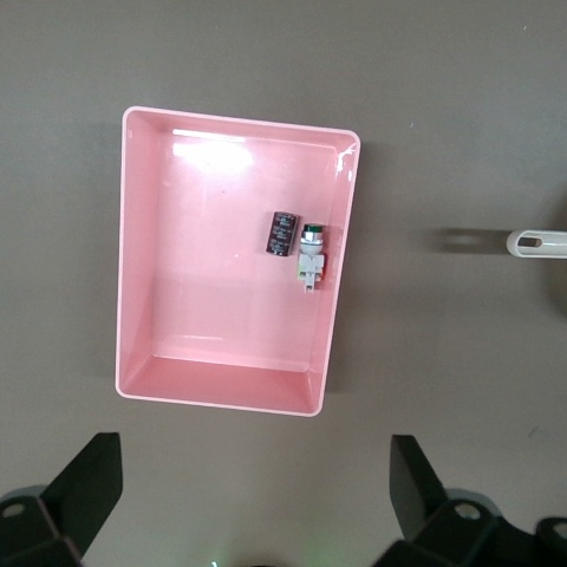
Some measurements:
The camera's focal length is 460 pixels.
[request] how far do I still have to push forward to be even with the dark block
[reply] 41.8 cm.
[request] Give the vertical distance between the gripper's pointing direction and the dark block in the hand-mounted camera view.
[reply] Up: 9.4 cm.
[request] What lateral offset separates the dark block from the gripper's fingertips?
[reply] Right: 0.6 cm.
